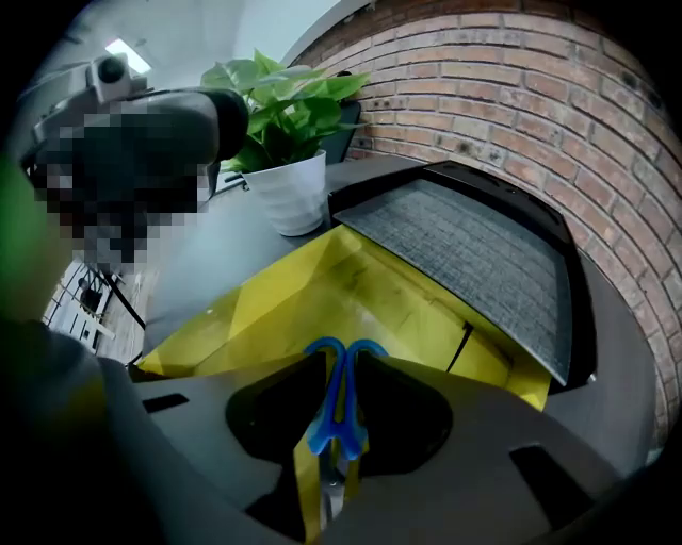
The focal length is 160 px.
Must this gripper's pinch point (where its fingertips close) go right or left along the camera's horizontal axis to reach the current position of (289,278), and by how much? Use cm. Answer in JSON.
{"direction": "left", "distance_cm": 4.0}

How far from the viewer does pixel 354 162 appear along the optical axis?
47.7cm

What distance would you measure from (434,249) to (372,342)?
78 mm

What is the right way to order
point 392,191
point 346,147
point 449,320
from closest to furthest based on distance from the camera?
point 449,320 < point 392,191 < point 346,147

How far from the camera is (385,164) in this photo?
446 millimetres

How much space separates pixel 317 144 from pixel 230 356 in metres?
0.231

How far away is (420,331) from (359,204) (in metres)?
0.120

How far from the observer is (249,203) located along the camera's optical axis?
322 mm

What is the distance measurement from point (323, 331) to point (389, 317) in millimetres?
55

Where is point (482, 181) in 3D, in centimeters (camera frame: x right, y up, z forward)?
(17.4, 11.6, 14.8)

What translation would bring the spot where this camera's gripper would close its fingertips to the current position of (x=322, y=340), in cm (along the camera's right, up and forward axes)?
(-1.0, 0.0, 1.5)

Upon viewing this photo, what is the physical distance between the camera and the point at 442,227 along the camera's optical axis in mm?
110

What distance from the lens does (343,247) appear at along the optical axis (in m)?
0.159

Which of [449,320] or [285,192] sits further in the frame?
[285,192]

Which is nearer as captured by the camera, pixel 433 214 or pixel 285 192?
pixel 433 214

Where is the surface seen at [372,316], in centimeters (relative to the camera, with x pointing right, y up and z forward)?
(2.3, -3.6, 12.9)

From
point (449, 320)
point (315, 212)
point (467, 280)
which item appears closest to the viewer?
point (467, 280)

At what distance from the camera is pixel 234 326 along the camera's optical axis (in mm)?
119

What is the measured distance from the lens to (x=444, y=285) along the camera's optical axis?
77mm

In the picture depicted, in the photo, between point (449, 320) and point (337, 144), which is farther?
point (337, 144)

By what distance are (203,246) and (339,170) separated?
39.1 centimetres

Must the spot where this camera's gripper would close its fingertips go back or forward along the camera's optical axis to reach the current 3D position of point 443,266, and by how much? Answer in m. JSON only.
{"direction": "back", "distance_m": 0.021}

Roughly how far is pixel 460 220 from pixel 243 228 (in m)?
0.312

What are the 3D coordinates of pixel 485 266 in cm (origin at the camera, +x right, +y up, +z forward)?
(8.9, 0.4, 8.2)

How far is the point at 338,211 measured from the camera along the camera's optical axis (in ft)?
0.434

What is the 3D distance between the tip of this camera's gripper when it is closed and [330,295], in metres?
0.051

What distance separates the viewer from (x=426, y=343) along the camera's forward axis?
0.109 m
